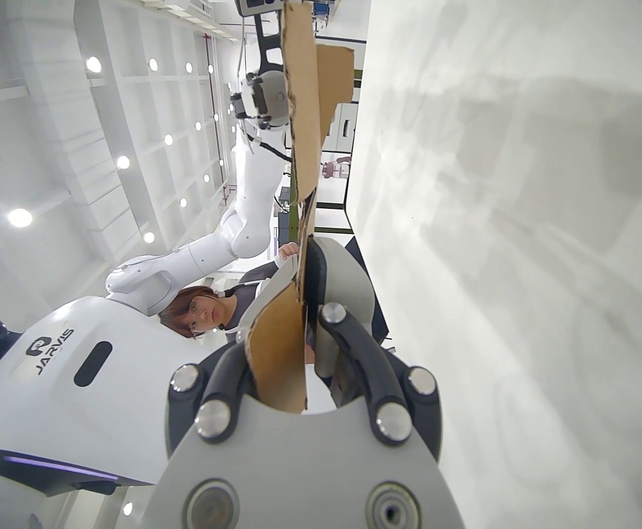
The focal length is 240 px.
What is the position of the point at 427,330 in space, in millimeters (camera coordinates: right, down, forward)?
(123, 90, 260)

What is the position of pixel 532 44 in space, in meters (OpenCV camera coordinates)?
(0.134, -0.126, 0.131)

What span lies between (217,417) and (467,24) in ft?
1.02

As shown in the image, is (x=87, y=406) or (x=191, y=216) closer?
(x=87, y=406)

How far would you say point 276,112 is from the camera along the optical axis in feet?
0.79

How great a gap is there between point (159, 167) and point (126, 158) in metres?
0.57

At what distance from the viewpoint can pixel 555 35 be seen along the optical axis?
0.11m

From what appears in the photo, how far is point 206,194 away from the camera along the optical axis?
19.573 feet

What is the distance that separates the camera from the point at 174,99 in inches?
176.96

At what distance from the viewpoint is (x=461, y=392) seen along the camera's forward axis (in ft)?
0.65

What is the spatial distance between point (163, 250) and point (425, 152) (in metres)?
5.43

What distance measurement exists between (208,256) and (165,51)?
18.776 ft

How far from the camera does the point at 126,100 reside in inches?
142.69

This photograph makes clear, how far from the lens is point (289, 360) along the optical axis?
9.0 cm

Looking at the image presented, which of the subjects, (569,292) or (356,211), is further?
(356,211)

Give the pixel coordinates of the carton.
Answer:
(303, 124)

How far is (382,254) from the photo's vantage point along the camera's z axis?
16.10 inches

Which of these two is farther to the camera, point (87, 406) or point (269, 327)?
point (87, 406)
